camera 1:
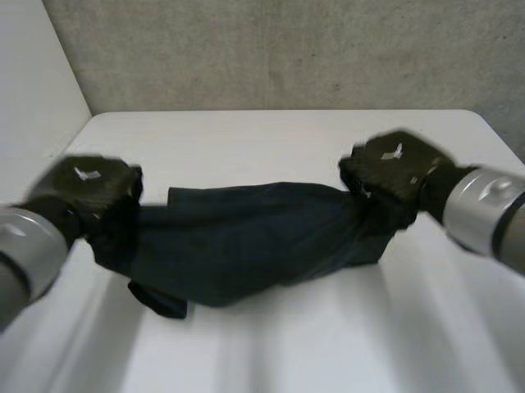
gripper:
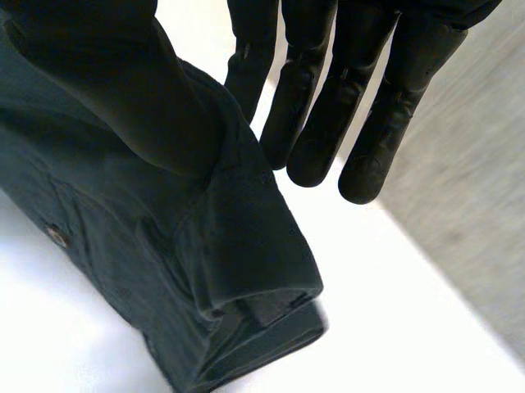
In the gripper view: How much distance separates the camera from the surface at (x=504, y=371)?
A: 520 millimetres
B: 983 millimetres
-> A
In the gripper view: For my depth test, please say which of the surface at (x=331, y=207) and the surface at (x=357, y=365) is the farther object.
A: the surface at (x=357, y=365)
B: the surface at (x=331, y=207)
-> B
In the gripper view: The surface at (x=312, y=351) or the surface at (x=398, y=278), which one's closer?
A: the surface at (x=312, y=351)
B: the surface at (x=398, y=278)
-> A
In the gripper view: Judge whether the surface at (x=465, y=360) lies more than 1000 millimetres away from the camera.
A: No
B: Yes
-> A
